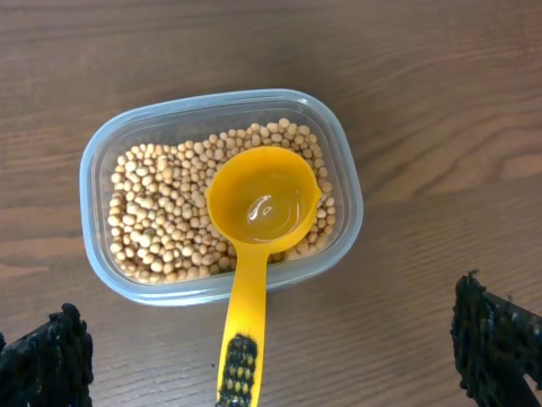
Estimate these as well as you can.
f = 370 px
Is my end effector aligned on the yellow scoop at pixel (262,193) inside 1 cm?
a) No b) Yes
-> a) No
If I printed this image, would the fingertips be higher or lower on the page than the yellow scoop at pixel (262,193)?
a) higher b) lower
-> b) lower
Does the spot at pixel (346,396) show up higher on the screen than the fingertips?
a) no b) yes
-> a) no
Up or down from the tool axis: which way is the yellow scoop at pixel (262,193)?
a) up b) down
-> b) down
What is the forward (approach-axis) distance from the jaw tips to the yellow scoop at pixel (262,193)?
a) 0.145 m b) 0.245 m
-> a) 0.145 m
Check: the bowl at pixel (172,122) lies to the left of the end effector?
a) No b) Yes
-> b) Yes
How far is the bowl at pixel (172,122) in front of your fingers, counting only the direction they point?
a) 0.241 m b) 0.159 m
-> b) 0.159 m
